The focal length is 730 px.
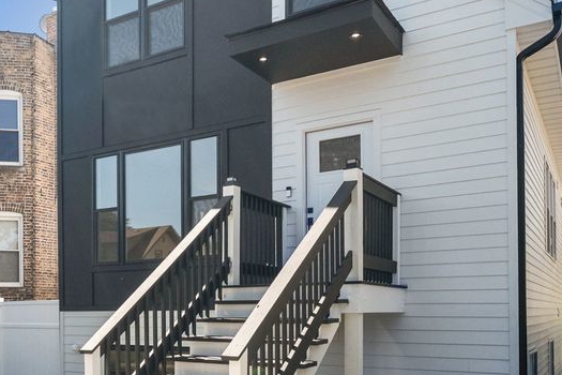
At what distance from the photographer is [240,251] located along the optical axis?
288 inches

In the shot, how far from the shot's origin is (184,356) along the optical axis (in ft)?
21.5

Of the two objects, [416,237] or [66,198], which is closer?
[416,237]

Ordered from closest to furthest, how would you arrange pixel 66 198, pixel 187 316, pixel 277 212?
pixel 187 316
pixel 277 212
pixel 66 198

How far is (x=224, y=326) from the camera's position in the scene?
22.3 ft

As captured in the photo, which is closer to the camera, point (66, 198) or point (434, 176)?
point (434, 176)

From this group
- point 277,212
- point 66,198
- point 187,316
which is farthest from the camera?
point 66,198

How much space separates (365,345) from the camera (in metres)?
8.07

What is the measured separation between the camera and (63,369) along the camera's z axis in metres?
10.3

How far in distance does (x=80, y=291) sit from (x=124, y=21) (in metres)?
3.95

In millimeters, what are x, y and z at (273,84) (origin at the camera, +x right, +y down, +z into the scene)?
(-111, -1229, 8689)

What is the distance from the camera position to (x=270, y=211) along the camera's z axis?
8007 mm

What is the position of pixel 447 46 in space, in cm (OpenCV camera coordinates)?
(164, -143, 761)

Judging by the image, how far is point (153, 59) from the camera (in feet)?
31.8

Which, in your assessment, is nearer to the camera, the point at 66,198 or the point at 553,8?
the point at 553,8

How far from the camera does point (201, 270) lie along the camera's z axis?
7.03m

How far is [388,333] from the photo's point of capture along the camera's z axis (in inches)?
309

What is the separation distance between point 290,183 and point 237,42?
1730 millimetres

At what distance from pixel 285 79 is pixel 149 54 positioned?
2.34 metres

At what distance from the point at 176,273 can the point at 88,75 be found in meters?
4.99

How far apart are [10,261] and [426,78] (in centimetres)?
1193

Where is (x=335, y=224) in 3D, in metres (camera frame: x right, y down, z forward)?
(0.45, 0.32, 6.55)

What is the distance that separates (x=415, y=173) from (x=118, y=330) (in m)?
3.51
